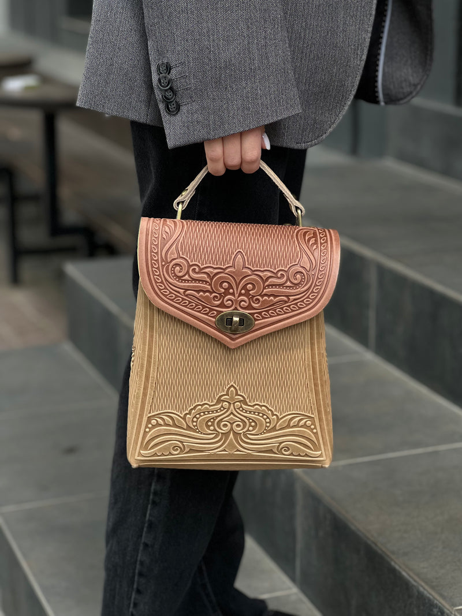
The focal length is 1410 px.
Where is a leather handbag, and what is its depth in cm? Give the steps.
Location: (230, 343)
Opposite edges: (223, 467), (262, 161)
Apparent size = √((262 − 223)² + (467 − 161)²) = 308 px
Actual size ≈ 31.3 cm
Distance from the camera = focal length × actual size / apparent size = 1410 × 31.3 / 308 = 143.3 cm
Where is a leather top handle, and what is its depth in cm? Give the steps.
Location: (264, 166)
Opposite edges: (183, 191), (298, 201)
Apparent size = √((298 − 183)² + (201 − 191)²) = 115 px
Actual size ≈ 11.7 cm
Distance from the camera = focal length × actual size / apparent size = 1410 × 11.7 / 115 = 143.5 cm
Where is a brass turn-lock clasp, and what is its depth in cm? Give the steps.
Location: (234, 321)
Opposite edges: (215, 321), (254, 322)
Apparent size = √((254 − 215)² + (322 − 321)²) = 39 px
Actual size ≈ 4.0 cm
Distance from the camera = focal length × actual size / apparent size = 1410 × 4.0 / 39 = 144.6 cm
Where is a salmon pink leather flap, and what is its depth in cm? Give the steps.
Location: (238, 273)
Opposite edges: (138, 265), (335, 278)
Apparent size = √((335 − 138)² + (278 − 265)²) = 197 px
Actual size ≈ 20.0 cm
Distance from the camera = focal length × actual size / apparent size = 1410 × 20.0 / 197 = 143.1 cm
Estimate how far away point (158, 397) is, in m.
1.44
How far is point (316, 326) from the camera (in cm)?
144.7
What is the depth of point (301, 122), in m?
1.44
